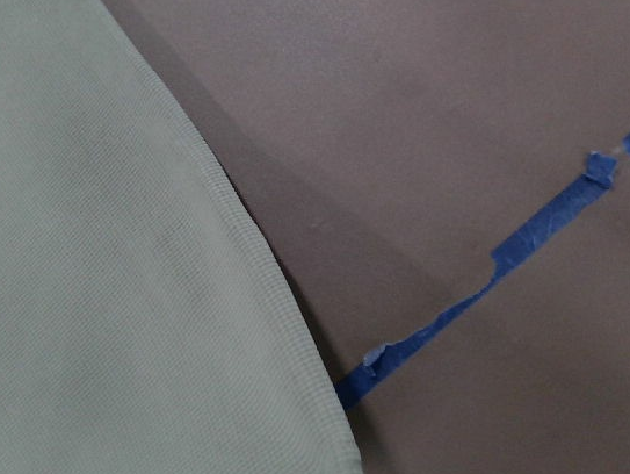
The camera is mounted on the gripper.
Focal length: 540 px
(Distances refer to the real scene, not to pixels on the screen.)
1. Now find how far pixel 592,143 is from pixel 226,292.
14.9 cm.
2. How far is pixel 527,307 from pixel 622,330?
3.1 cm.
3. Depth to pixel 589,386, please.
18.7 cm.
